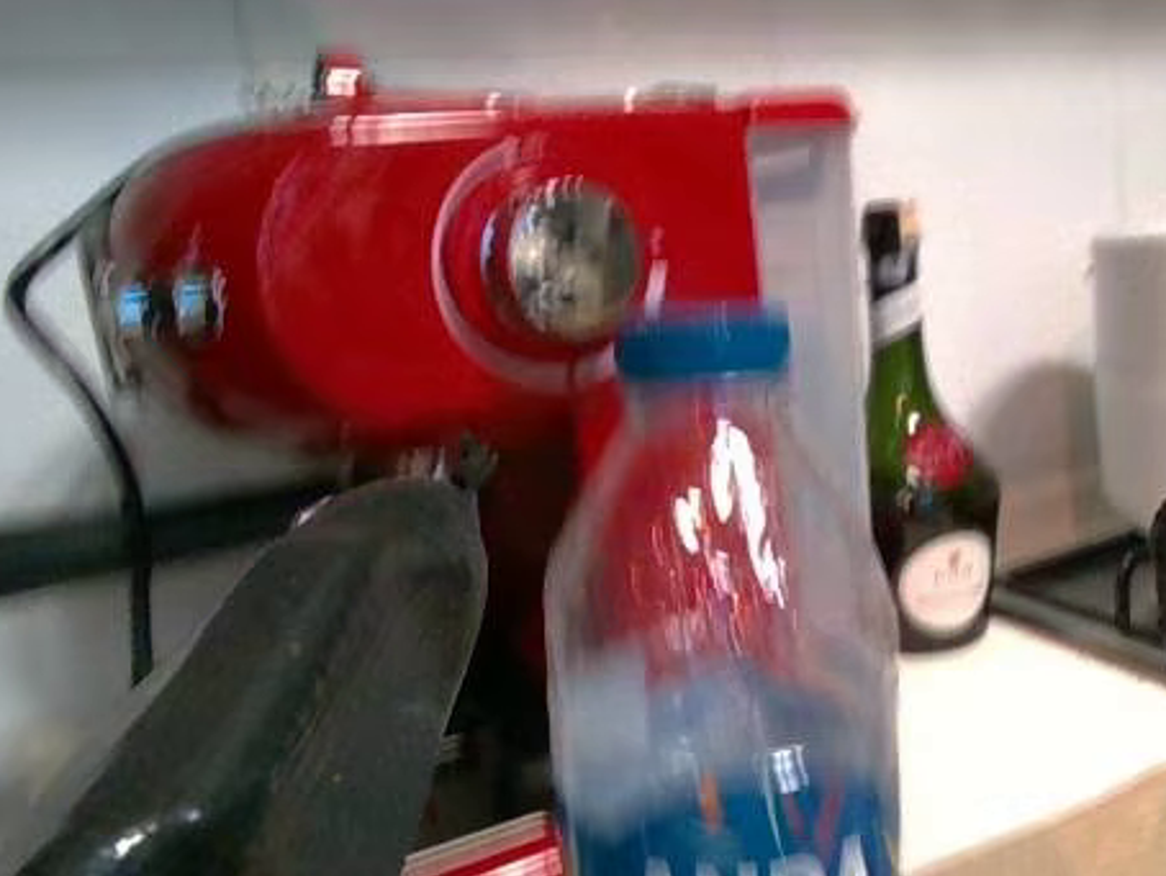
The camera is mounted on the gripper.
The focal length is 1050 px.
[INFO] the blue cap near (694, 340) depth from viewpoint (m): 0.17
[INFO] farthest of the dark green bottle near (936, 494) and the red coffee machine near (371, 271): dark green bottle
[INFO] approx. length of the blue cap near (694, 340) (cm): 3
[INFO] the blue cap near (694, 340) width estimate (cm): 1
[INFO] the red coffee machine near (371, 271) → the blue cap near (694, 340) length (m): 0.16
